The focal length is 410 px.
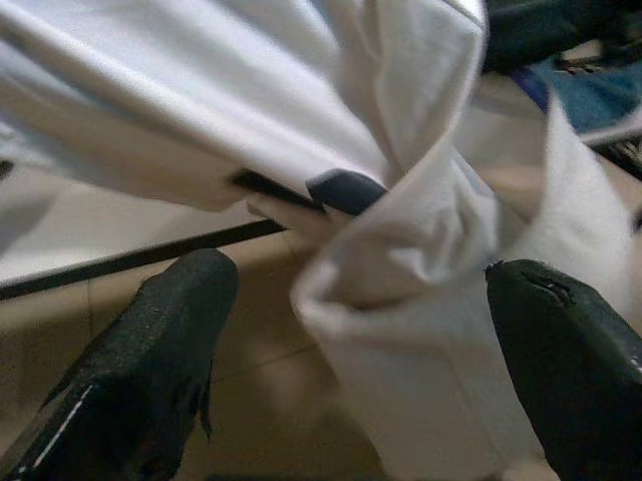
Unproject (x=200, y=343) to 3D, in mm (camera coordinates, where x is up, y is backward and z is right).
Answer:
(-20, -77, -24)

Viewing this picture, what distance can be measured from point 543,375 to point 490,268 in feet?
0.10

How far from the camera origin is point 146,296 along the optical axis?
0.07m

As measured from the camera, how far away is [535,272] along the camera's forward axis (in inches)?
3.29

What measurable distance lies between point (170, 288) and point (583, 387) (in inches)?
2.86

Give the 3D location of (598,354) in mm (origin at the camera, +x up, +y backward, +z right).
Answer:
(-18, -63, 42)

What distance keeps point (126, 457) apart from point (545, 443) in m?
0.07

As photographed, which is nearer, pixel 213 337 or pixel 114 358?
pixel 114 358

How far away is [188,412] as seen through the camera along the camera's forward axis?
0.07 m

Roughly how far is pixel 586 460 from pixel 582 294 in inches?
1.08

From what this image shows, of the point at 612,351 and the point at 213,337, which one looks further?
the point at 213,337

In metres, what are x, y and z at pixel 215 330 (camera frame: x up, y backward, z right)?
(-0.019, -0.086, -0.023)

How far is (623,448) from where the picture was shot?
60mm

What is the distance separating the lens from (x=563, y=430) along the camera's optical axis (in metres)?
0.07

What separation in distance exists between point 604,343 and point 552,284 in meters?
0.02

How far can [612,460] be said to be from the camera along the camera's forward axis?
62 mm

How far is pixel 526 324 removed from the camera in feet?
0.27

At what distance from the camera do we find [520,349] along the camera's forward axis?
0.280 feet

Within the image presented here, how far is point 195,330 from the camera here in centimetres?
7.5
